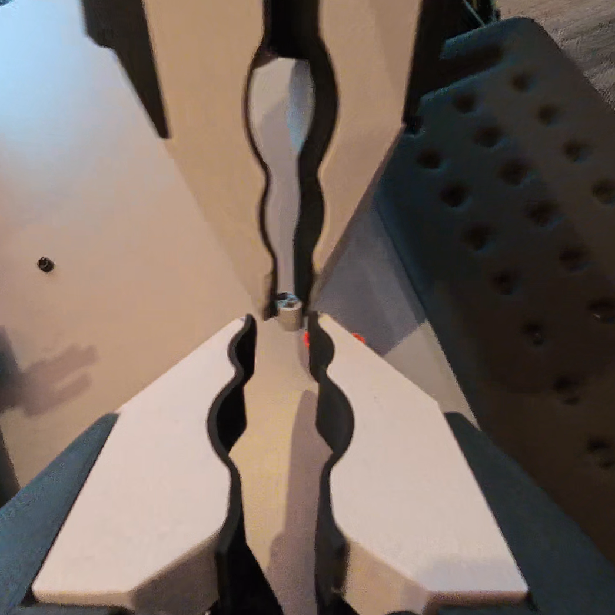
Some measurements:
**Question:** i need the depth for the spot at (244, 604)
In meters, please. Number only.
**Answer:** 0.157

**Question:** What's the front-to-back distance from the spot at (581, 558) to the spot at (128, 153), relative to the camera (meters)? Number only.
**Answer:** 0.216

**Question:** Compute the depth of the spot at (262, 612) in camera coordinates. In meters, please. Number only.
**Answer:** 0.156

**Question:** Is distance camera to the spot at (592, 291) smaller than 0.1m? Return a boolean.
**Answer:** false

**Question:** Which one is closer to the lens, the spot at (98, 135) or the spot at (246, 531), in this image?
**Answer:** spot at (246, 531)

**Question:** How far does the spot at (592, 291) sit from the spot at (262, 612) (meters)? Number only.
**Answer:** 0.162

